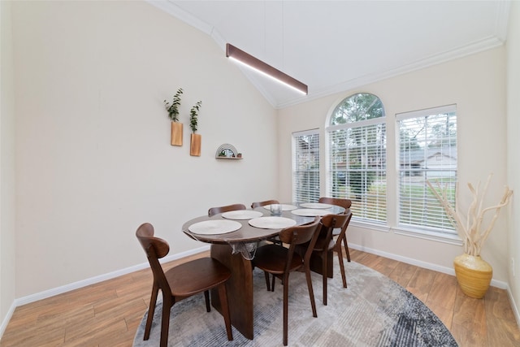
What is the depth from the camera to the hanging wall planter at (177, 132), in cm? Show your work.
Opposite edges: (177, 121), (176, 146)
Physical size across the line of sight ≈ 37.1 cm
Apparent size = √((177 − 176)² + (146 − 121)²) = 25 px
Focal length ≈ 210 px
Distance from the camera = focal length × physical size / apparent size = 210 × 37.1 / 25 = 311.6 cm
